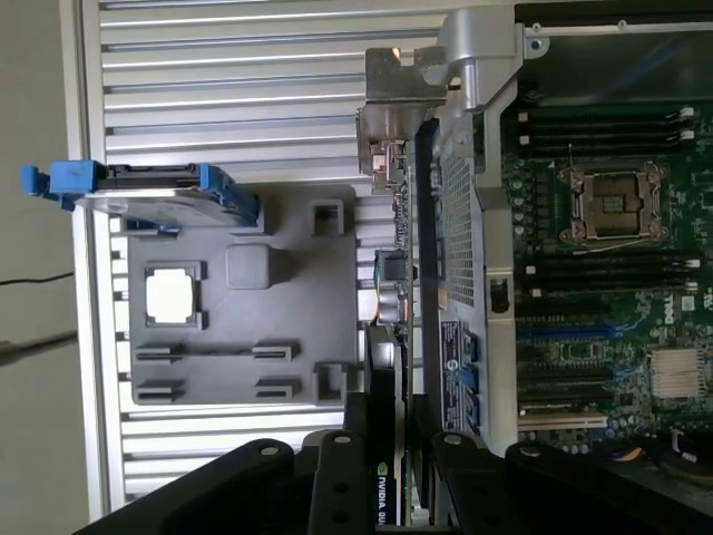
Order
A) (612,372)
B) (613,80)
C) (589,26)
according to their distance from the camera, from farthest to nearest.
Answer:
(612,372) > (613,80) > (589,26)

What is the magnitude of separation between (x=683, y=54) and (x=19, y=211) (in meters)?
1.519

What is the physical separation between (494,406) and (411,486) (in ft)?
0.394

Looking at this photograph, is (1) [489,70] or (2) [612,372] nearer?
(1) [489,70]

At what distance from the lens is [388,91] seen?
14.9cm

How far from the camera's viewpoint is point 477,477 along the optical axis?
0.308ft

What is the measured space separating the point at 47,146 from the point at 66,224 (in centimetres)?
22.8

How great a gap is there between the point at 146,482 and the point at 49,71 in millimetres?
1286

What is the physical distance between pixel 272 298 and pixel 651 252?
0.353 meters

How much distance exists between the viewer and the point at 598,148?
39.8cm

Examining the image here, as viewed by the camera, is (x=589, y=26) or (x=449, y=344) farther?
(x=449, y=344)

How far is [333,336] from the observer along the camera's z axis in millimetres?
420

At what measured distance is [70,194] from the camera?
0.881ft

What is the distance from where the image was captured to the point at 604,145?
398 mm

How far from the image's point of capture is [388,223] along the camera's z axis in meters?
0.422

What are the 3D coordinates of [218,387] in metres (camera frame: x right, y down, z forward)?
(-0.131, 0.109, 0.417)

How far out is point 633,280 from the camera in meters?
0.400

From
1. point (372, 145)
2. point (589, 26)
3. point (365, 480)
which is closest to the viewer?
point (365, 480)

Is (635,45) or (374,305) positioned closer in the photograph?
(635,45)

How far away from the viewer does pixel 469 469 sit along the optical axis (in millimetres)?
98

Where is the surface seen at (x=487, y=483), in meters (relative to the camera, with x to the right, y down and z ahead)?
(0.027, 0.044, 0.091)

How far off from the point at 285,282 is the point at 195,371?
4.75 inches

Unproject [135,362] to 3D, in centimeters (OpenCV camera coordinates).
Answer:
(-20.9, 8.5, 41.2)
